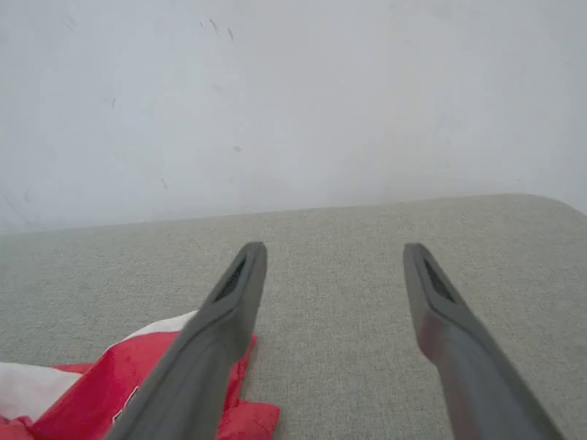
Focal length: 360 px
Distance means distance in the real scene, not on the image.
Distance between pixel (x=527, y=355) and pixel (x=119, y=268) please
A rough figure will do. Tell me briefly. Best guess: 37 cm.
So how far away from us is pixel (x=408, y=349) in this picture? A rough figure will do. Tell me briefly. Depth: 25 cm.
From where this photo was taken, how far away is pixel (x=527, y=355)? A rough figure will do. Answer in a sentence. Its depth is about 23 cm.
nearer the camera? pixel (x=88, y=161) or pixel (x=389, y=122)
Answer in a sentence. It looks like pixel (x=389, y=122) is nearer.
